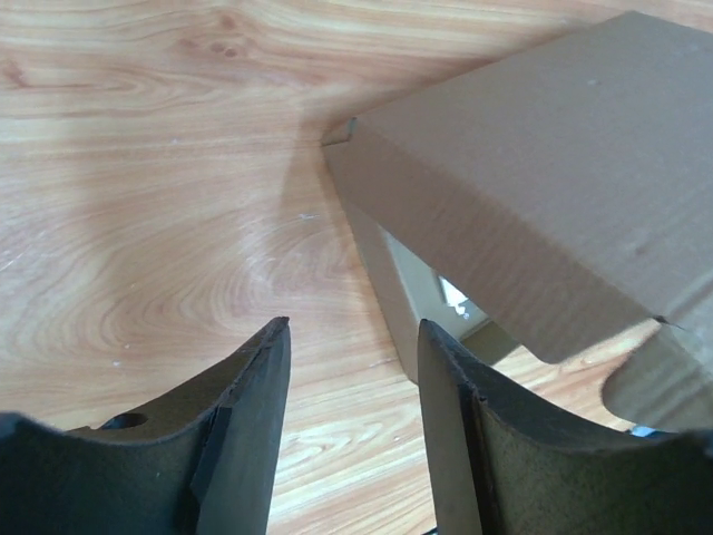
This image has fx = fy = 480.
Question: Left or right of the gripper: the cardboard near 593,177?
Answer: With the gripper as reference, the cardboard near 593,177 sits to the right.

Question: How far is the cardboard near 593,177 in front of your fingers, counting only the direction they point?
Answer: Measured along the approach axis, the fingertips are short of the cardboard near 593,177 by 47 millimeters.

